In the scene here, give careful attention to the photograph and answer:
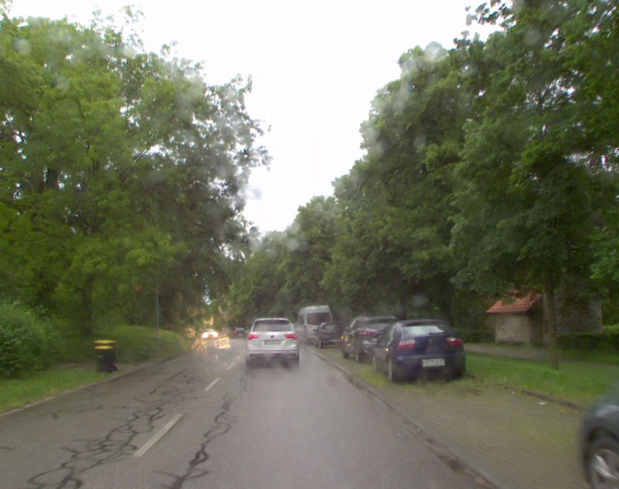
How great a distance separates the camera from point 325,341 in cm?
3100

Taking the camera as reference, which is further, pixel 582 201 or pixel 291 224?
pixel 291 224

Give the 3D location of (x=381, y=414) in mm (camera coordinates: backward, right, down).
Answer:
(-8597, 1117, 2637)

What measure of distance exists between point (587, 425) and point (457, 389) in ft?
22.4

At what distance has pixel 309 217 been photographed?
212 ft

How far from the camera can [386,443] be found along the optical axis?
6588mm

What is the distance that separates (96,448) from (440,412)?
5040mm

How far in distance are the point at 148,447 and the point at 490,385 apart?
7.34m

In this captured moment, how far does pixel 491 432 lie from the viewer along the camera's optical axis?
22.5ft

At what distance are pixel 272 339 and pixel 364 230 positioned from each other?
12.3 meters

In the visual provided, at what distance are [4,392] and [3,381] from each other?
1891mm

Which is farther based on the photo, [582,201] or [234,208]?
[234,208]

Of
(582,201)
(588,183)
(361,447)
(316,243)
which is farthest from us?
(316,243)

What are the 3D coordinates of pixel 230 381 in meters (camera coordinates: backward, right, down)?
(-13.40, -1.98, 3.34)

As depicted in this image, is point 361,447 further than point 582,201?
No

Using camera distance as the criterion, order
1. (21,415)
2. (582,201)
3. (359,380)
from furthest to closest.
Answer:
1. (582,201)
2. (359,380)
3. (21,415)

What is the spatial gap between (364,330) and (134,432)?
1230 centimetres

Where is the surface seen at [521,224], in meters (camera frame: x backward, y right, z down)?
(-16.95, 6.13, -0.48)

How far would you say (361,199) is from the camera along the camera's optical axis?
34.6 metres

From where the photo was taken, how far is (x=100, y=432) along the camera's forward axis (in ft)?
24.7

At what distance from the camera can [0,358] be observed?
13550mm

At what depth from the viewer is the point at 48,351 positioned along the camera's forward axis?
16.9 m

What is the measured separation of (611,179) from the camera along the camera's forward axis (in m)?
16.7
